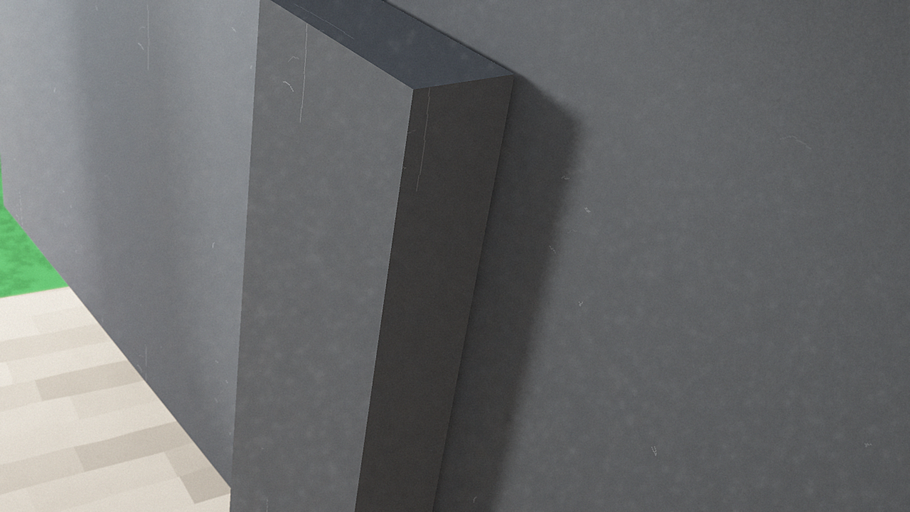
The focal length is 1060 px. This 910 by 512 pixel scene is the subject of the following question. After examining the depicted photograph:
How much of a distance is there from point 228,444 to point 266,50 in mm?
171

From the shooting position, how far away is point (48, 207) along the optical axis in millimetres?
452

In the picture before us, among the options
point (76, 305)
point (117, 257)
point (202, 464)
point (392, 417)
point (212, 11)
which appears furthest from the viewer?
point (76, 305)

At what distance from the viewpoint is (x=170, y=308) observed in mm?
372

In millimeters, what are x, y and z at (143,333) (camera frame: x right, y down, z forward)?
(-117, 29, 397)

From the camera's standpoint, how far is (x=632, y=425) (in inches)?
8.08

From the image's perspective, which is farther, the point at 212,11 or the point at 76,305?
the point at 76,305

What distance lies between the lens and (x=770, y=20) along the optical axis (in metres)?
0.163

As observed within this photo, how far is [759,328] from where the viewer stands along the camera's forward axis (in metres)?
0.177

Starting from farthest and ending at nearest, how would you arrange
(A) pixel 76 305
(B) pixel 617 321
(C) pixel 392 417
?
1. (A) pixel 76 305
2. (C) pixel 392 417
3. (B) pixel 617 321

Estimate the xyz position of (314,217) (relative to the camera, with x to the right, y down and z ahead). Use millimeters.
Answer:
(-30, -8, 229)

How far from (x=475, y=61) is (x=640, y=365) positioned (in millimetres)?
68

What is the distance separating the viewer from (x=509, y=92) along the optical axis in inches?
8.23

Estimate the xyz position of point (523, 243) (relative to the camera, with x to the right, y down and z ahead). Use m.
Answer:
(0.014, -0.003, 0.218)

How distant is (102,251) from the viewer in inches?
16.25

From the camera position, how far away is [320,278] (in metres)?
0.233

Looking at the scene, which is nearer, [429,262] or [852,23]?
[852,23]

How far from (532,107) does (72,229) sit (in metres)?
0.284

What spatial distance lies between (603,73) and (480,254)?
0.175 ft

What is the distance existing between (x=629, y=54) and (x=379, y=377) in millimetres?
87

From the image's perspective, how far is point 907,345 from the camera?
6.17 inches

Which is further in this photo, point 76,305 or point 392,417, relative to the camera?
point 76,305

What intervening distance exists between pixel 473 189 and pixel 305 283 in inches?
1.89
